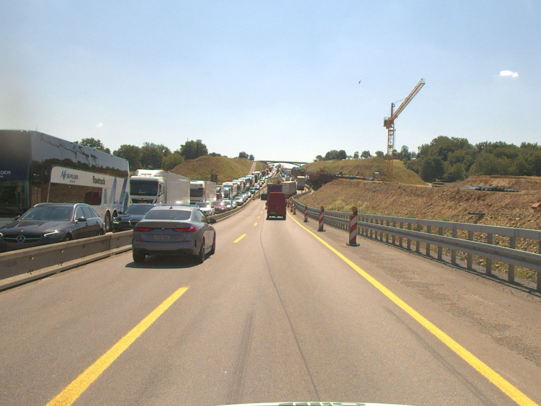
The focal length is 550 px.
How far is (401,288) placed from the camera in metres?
10.4

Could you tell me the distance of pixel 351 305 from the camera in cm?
843

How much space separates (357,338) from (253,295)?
327cm

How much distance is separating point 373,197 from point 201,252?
5900 centimetres

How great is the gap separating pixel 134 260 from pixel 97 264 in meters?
1.60

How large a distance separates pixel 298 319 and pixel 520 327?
2.95 m

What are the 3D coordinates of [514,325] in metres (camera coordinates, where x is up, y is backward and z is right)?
(-1.56, -7.17, 3.26)

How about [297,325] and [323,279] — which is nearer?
[297,325]

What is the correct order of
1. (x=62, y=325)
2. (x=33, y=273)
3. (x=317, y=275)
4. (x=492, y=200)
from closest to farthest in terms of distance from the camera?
(x=62, y=325), (x=33, y=273), (x=317, y=275), (x=492, y=200)

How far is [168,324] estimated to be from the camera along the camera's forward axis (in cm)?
706

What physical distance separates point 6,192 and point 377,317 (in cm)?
1741

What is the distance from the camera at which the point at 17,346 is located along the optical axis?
5938mm

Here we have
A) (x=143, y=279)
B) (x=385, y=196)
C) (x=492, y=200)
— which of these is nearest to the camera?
(x=143, y=279)

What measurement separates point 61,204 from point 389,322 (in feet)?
42.4

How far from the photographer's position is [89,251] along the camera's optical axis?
1402 cm

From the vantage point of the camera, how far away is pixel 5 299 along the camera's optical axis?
29.1 feet

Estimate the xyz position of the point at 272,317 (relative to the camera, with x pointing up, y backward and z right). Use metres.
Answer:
(-1.49, -7.48, 0.03)

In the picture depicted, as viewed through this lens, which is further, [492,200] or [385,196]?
[385,196]

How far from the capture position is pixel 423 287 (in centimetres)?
1060

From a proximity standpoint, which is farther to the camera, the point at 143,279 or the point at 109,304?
the point at 143,279

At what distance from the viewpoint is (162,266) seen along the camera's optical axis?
13801 mm

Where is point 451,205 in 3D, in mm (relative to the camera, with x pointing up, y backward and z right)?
(-150, -39278, 13177)

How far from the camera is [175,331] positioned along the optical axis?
22.0 ft
